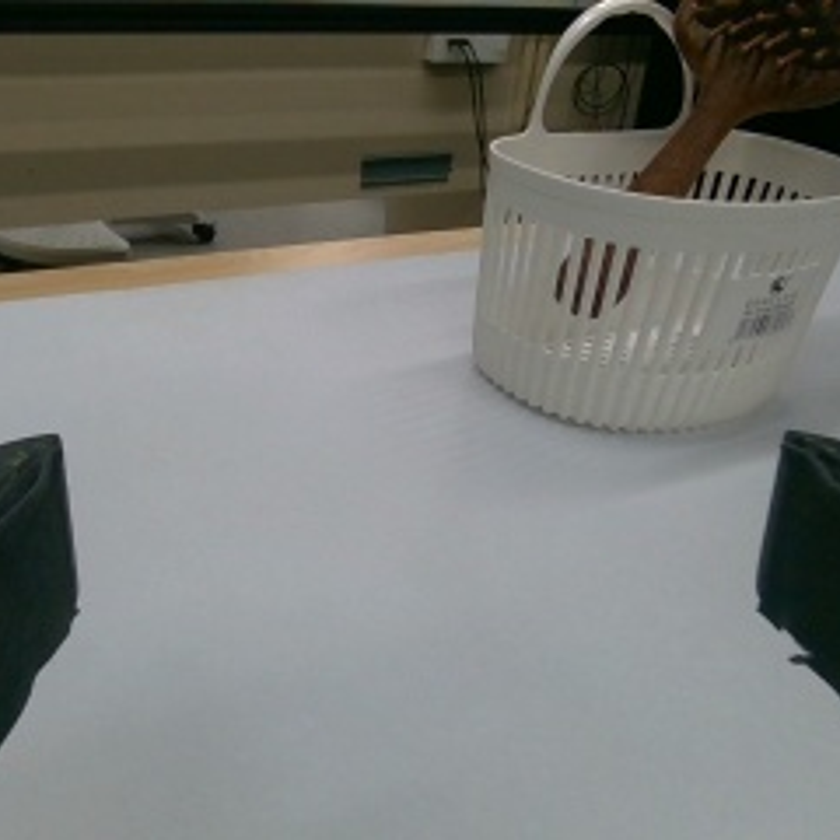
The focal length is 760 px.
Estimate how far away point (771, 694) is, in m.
0.209
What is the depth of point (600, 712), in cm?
20.2
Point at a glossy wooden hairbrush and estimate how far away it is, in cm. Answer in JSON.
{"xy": [778, 54], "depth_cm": 30.2}
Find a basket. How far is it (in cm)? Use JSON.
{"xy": [649, 292], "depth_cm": 28.1}
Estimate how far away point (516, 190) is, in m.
0.297
